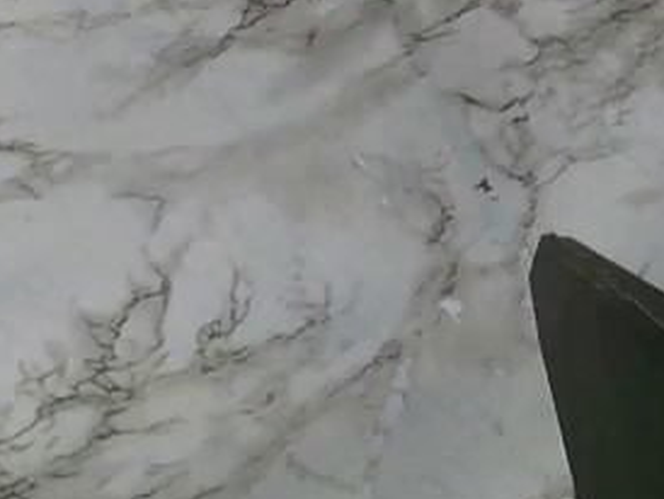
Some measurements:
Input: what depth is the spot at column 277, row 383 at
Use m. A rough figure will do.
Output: 0.33 m.
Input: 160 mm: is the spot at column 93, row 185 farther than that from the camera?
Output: Yep.
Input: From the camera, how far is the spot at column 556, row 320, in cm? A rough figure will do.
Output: 14 cm.
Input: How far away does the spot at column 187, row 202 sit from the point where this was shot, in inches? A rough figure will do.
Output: 13 in.
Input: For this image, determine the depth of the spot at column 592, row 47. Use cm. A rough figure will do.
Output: 37 cm.
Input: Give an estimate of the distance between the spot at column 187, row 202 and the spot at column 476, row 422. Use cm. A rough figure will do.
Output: 13 cm.
